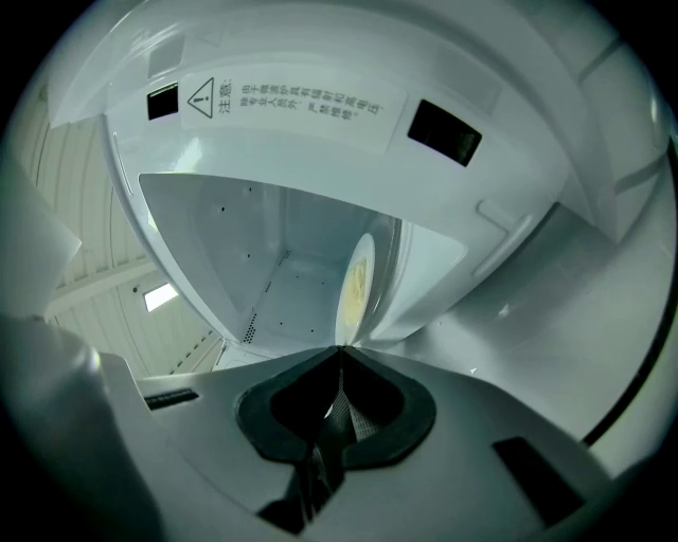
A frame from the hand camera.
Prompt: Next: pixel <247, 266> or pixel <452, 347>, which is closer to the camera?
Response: Pixel <452, 347>.

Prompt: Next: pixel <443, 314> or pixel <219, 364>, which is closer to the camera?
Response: Pixel <443, 314>.

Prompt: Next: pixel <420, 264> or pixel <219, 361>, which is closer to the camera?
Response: Pixel <420, 264>.

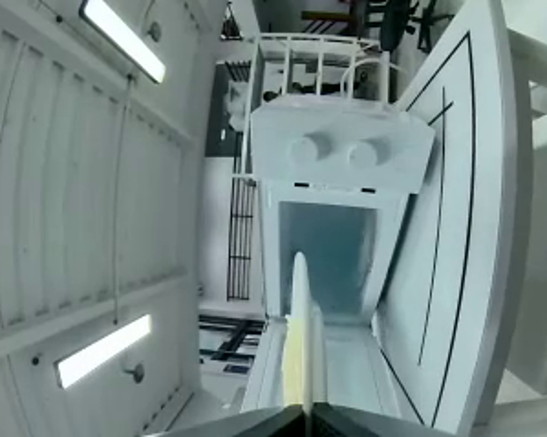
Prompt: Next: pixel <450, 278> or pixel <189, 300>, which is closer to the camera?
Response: Pixel <450, 278>.

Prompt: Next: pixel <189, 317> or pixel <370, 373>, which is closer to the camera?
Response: Pixel <370, 373>.

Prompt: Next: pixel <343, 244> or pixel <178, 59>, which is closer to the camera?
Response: Pixel <343, 244>.

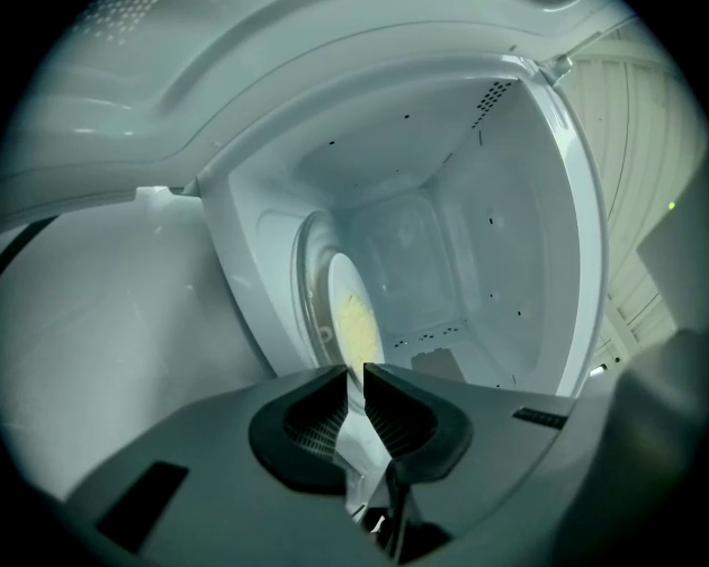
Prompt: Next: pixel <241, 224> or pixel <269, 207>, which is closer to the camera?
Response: Pixel <241, 224>.

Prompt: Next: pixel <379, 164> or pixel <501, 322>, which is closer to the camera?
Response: Pixel <379, 164>.

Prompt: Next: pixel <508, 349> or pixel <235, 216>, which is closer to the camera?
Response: Pixel <235, 216>.

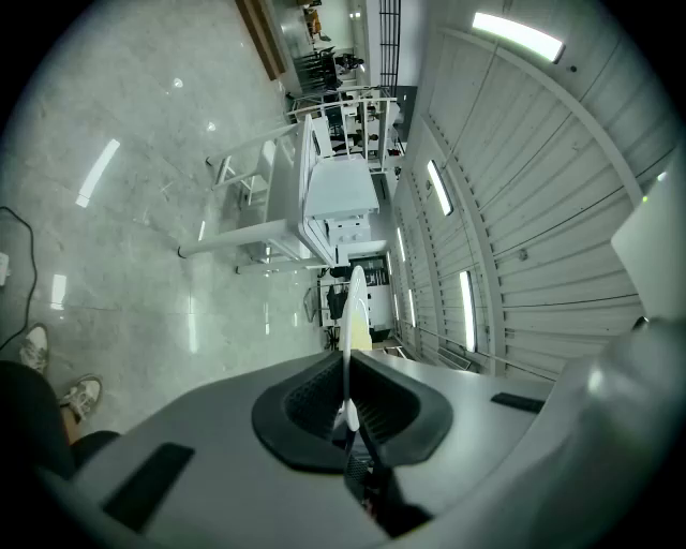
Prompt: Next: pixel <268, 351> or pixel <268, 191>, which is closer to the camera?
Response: Pixel <268, 191>.

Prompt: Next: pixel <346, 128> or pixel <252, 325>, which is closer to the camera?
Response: Pixel <252, 325>.

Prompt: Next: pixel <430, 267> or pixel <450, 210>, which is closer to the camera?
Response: Pixel <450, 210>.

